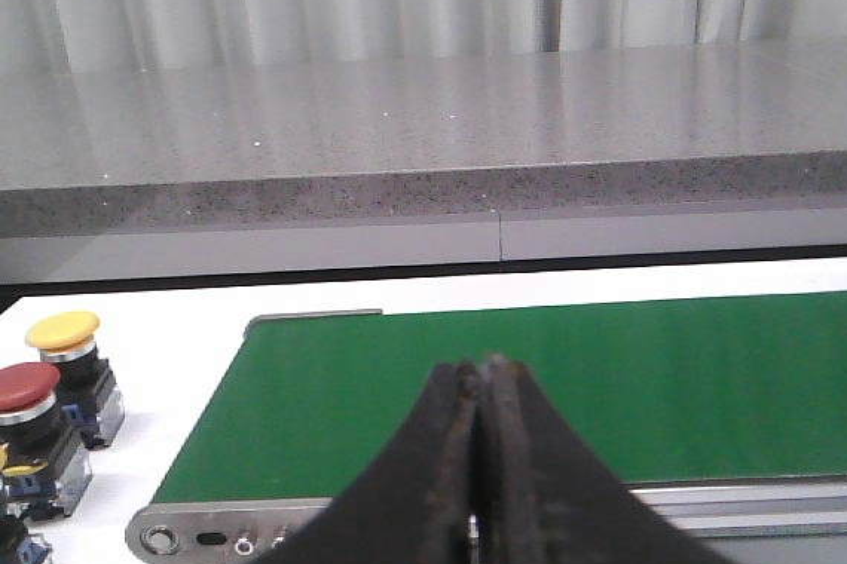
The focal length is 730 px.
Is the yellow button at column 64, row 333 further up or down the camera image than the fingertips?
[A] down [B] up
B
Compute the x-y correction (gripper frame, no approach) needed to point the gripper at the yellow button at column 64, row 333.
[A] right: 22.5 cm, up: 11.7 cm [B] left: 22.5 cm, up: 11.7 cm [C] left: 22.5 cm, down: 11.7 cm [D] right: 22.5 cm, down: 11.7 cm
C
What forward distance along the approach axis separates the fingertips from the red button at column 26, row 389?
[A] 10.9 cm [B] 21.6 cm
B
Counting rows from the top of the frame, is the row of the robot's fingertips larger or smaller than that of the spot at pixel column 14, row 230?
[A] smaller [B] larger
B
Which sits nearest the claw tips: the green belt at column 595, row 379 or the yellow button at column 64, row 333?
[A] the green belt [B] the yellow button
A
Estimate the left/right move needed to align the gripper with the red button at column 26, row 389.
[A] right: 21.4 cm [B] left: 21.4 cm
B
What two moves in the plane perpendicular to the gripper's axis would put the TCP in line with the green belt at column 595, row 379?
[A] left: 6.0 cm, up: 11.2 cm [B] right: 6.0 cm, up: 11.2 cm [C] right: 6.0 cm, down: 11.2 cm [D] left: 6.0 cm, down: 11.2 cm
C
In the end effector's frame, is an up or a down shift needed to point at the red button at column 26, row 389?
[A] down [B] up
A
